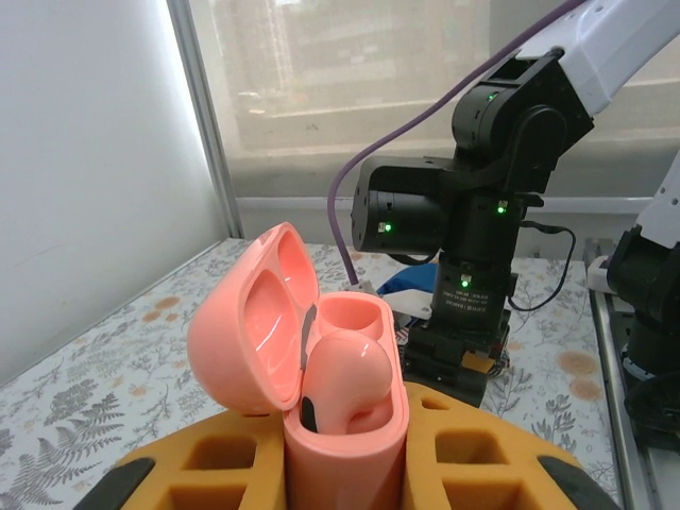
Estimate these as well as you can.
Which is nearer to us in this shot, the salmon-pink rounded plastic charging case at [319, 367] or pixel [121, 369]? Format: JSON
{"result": "salmon-pink rounded plastic charging case at [319, 367]"}
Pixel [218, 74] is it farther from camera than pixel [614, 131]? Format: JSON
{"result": true}
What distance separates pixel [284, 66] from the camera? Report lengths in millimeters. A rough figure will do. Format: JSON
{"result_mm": 833}
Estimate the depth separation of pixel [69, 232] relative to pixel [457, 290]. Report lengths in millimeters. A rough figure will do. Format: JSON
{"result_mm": 370}
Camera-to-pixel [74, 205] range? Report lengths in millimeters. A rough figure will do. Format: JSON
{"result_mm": 686}
